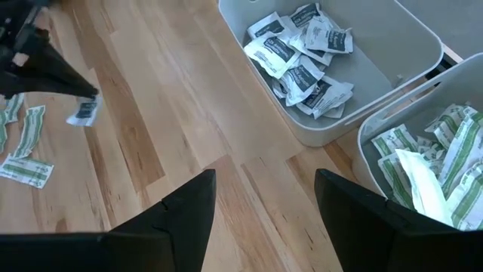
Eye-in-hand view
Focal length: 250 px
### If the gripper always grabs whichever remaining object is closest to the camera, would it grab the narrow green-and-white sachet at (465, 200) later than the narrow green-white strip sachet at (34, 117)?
no

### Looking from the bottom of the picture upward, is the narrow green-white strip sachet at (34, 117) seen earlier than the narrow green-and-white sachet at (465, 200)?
no

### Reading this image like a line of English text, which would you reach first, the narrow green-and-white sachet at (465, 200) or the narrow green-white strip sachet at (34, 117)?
the narrow green-white strip sachet

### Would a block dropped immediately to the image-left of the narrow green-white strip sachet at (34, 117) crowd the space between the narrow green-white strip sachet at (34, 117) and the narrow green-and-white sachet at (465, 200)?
no

